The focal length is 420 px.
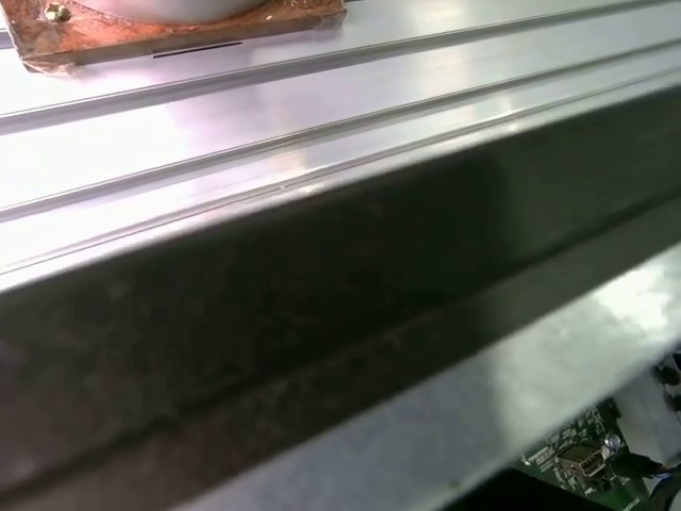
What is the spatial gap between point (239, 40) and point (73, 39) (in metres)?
0.075

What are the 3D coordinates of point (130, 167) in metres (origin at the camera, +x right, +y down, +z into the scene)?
(-0.092, -0.041, 0.186)

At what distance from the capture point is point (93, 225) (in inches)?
6.99

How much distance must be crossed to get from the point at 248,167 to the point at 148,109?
0.053m

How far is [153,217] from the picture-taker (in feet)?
0.607

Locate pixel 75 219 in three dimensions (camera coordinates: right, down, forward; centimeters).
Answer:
(-11.1, -1.7, 17.6)

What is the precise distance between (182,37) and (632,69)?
303 mm

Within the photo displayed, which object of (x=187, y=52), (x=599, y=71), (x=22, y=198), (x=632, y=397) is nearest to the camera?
(x=22, y=198)

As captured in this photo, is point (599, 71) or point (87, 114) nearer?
point (87, 114)

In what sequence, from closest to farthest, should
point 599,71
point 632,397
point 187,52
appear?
1. point 187,52
2. point 632,397
3. point 599,71

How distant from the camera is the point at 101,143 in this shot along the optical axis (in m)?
0.185

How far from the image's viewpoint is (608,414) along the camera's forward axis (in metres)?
0.206

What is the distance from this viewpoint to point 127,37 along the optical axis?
189 millimetres

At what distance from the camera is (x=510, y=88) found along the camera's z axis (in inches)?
10.30

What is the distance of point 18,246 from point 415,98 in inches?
8.08

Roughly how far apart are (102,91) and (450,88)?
0.184 metres

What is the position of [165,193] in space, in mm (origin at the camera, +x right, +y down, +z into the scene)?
(-77, -30, 188)

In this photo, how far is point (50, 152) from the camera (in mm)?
178

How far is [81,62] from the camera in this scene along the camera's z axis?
0.612 feet

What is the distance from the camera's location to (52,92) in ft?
0.600

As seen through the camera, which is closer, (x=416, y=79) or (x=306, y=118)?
(x=306, y=118)

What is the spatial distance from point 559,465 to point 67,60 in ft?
0.944

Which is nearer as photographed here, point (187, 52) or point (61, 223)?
point (61, 223)
